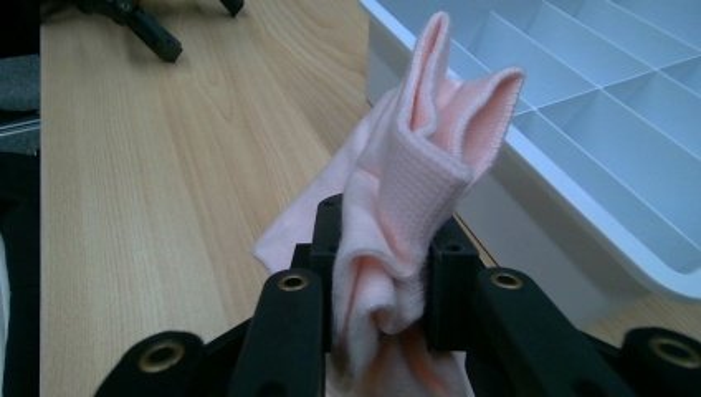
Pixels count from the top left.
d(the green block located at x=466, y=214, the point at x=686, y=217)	Not visible
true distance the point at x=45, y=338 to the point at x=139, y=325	4.3 centimeters
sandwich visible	No
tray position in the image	x=579, y=166
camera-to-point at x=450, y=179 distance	6.9 centimeters
